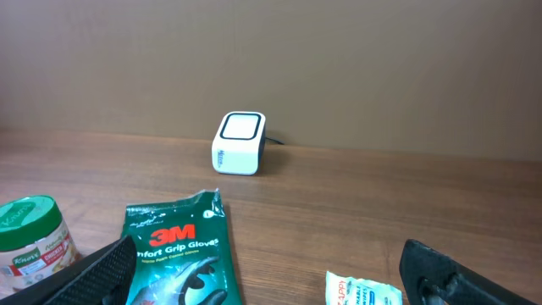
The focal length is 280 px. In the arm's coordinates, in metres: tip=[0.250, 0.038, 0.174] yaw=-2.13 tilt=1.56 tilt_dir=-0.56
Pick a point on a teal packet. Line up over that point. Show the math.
Teal packet: pixel (178, 229)
Where the gripper would land: below the picture
Offset right in the picture ≈ -0.121 m
Offset up in the picture ≈ 0.211 m
Picture right, in the arm's axes = (cos(yaw), sin(yaw)) = (cos(-2.13), sin(-2.13)) = (-0.531, -0.848)
Picture up, in the arm's axes = (-sin(yaw), cos(yaw)) = (0.848, -0.531)
Move = offset right × picture right + offset up × picture up = -0.121 × (-0.531, -0.848) + 0.211 × (0.848, -0.531) = (0.243, -0.009) m
Target = tip + move = (0.250, 0.038) + (0.243, -0.009) = (0.493, 0.029) m
Length of the move = √(0.243² + (-0.009)²) = 0.243 m
Lined up before moving (within 0.02 m)? 0.243 ≥ 0.02, so no
